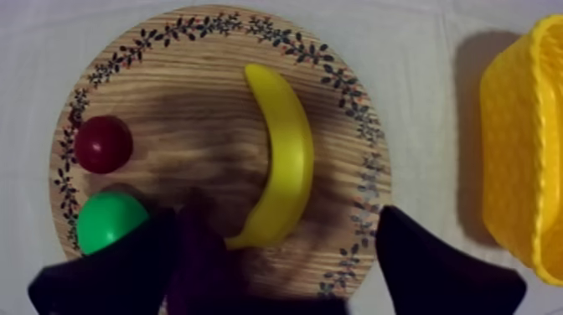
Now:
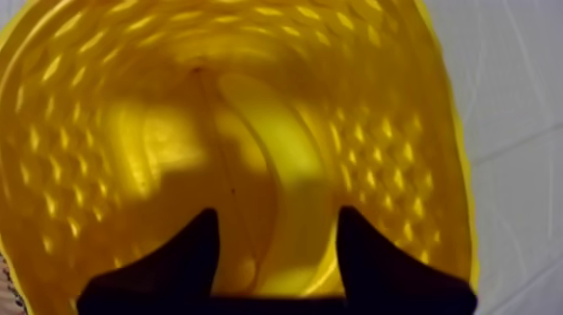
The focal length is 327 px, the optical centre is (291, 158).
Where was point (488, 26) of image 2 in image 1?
out of view
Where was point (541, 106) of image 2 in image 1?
out of view
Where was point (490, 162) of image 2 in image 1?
out of view
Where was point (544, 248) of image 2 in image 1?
out of view
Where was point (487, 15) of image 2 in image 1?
out of view
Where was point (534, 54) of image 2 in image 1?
out of view
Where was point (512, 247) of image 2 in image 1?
out of view
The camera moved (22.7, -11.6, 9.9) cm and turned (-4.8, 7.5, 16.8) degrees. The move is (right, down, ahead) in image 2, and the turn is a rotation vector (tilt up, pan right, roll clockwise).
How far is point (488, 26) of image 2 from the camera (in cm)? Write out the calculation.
In image 1: out of view, so can't triangulate
Depth ≈ 24.5 cm
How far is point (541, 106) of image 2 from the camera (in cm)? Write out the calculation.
In image 1: out of view, so can't triangulate
Depth ≈ 26.4 cm
